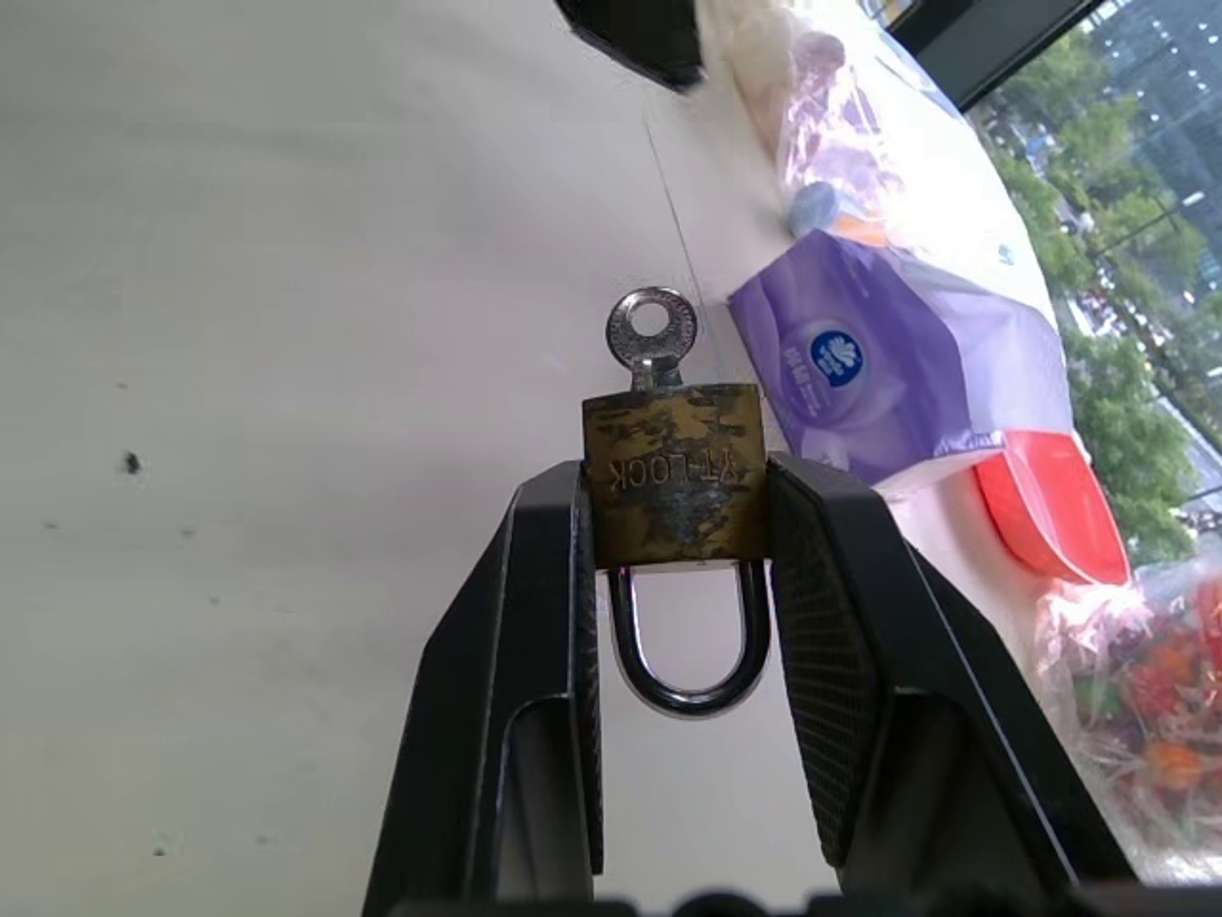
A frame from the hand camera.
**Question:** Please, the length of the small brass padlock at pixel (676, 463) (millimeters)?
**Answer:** 63 mm

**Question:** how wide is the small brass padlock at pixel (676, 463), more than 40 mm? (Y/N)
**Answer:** N

